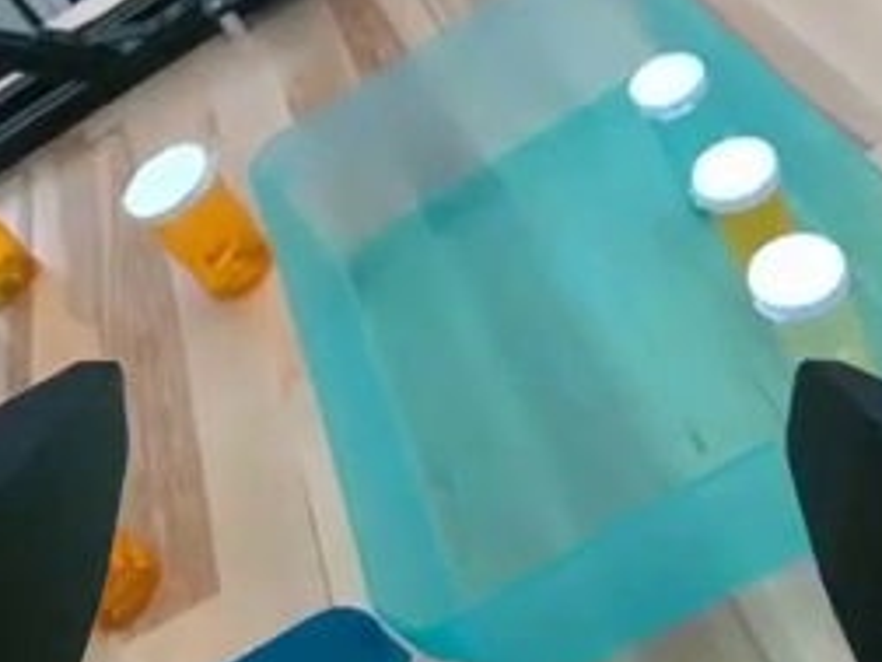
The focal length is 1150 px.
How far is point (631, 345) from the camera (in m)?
0.417
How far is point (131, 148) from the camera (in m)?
0.715
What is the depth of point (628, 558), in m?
0.307
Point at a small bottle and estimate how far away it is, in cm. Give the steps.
Position in the image: (796, 274)
Endpoints: (769, 320), (849, 297)
Apparent size = sqrt((849 - 769)^2 + (320 - 297)^2) = 83 px
True size ≈ 2.2 cm
Distance from the camera = focal length * true size / apparent size = 1150 * 2.2 / 83 = 30.5 cm
